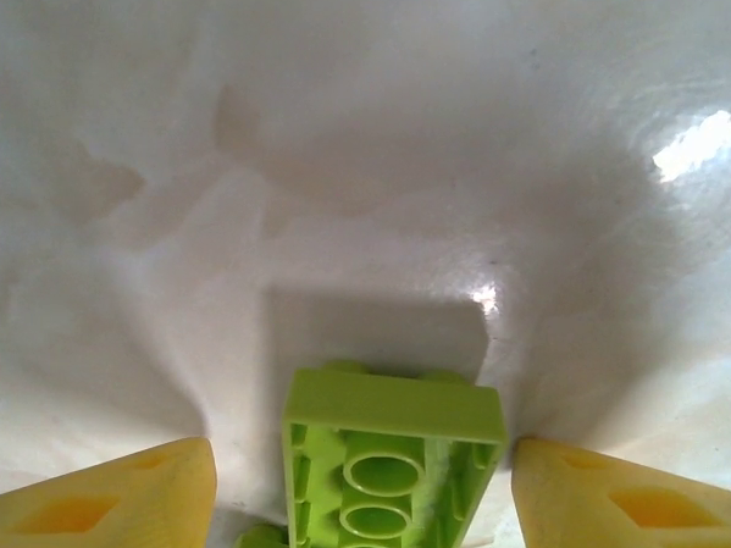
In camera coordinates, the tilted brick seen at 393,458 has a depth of 8.0 cm.
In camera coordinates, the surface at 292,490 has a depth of 8.0 cm.
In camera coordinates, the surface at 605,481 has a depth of 7.1 cm.
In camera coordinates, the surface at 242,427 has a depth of 9.4 cm.
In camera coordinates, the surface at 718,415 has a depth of 8.2 cm.
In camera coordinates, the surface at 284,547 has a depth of 11.4 cm.
